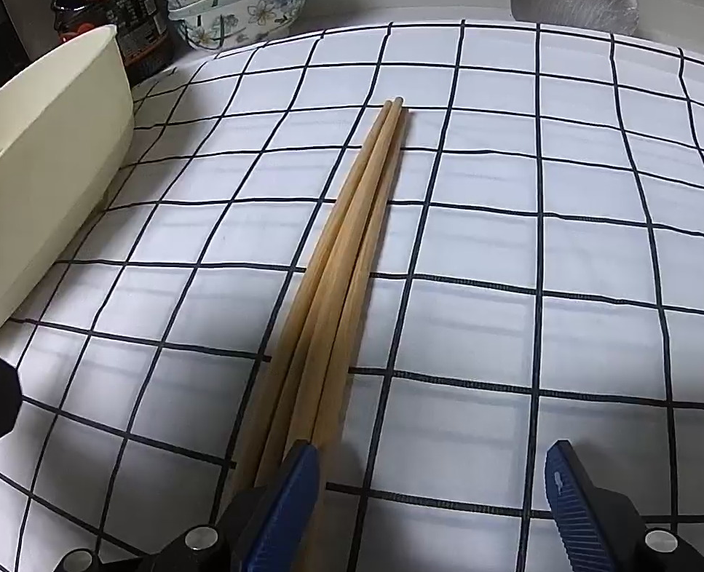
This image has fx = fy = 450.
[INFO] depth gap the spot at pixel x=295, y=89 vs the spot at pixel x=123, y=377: 97mm
